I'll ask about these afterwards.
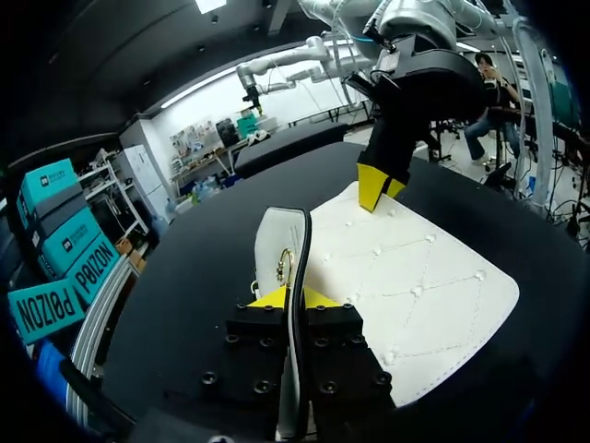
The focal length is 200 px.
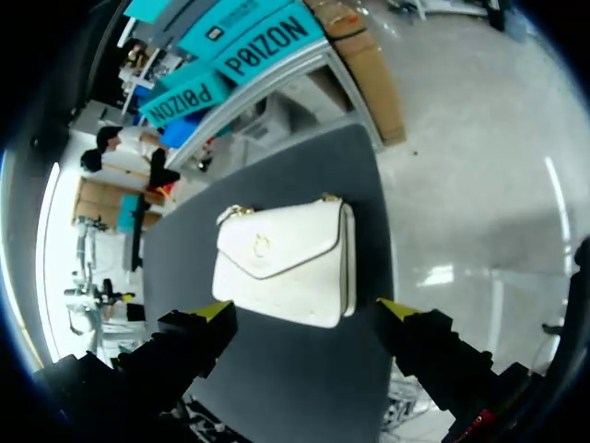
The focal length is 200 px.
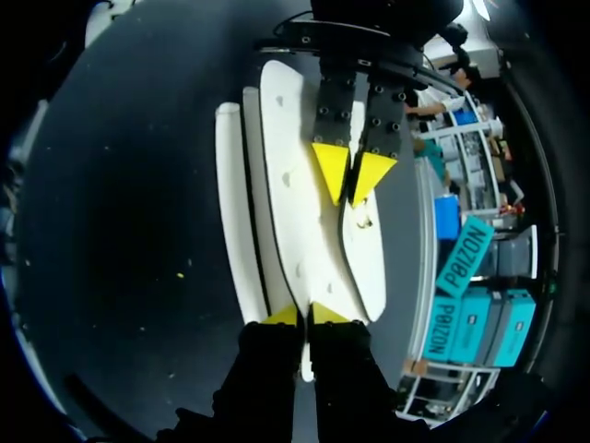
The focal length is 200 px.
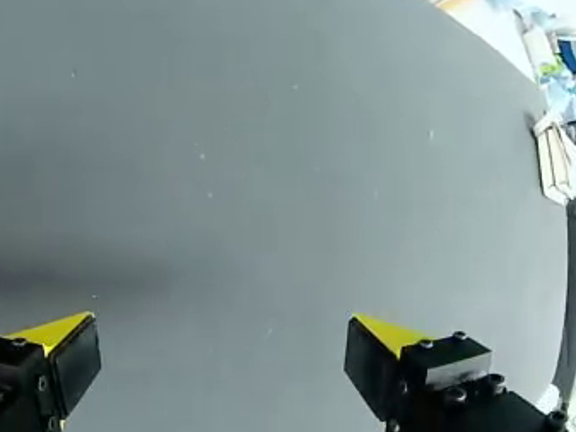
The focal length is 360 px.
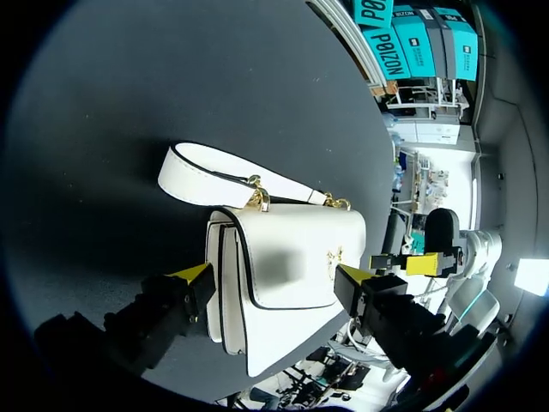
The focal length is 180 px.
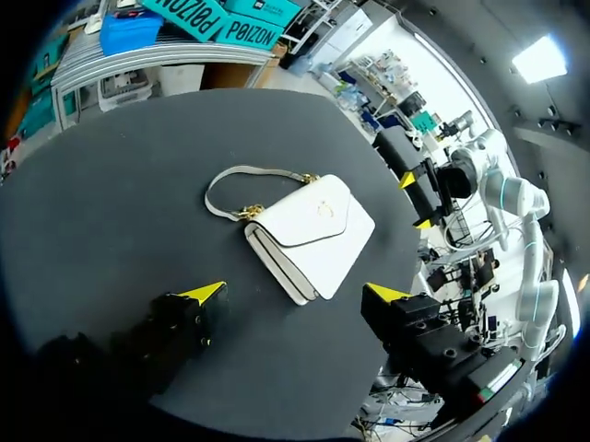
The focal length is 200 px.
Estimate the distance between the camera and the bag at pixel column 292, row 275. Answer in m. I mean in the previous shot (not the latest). 0.11 m.
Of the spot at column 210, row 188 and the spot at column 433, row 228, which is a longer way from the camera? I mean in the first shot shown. The spot at column 210, row 188.
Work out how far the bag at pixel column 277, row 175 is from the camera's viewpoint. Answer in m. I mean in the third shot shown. 0.10 m.
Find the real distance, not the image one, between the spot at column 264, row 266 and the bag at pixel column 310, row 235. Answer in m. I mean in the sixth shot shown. 0.07 m.
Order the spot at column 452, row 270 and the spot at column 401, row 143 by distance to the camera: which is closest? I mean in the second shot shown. The spot at column 452, row 270.
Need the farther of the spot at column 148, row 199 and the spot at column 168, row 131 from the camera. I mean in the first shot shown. The spot at column 168, row 131.
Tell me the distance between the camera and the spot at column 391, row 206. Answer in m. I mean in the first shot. 0.16 m.
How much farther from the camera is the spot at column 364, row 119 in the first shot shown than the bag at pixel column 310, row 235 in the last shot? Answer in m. 4.13 m.
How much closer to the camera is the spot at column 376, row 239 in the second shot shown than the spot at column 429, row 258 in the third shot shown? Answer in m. 0.52 m.
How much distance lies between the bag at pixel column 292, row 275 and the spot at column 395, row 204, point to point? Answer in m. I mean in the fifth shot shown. 4.76 m.
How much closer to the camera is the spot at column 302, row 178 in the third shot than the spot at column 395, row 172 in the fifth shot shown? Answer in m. 3.08 m.
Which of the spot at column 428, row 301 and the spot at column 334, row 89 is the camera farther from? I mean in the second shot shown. The spot at column 334, row 89.
